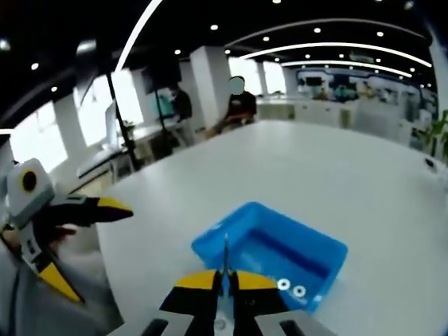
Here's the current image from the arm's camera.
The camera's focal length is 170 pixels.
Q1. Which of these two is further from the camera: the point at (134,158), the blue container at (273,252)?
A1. The point at (134,158)

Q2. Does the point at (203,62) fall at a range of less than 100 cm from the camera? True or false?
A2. False

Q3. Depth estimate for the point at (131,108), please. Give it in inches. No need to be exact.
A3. 132 in

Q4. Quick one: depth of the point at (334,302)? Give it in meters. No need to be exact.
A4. 0.12 m

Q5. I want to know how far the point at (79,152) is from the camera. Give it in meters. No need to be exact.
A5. 2.80 m

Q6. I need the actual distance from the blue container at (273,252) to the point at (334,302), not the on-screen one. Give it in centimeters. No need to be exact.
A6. 12 cm

